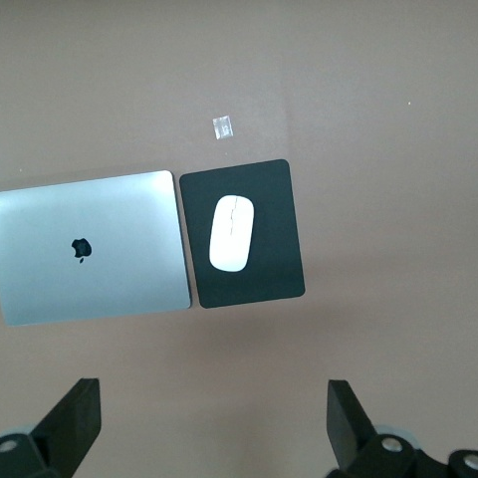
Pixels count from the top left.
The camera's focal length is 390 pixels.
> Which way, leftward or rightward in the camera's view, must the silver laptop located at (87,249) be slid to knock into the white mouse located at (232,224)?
rightward
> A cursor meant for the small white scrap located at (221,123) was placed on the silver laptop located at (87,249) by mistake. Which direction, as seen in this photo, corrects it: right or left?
right
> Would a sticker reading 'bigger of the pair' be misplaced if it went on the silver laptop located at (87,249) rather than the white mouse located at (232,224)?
no
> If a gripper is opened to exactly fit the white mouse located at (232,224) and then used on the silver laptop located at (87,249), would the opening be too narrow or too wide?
too narrow
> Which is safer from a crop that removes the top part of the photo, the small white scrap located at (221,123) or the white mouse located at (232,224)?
the white mouse
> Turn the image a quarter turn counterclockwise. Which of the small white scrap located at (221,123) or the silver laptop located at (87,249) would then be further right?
the silver laptop
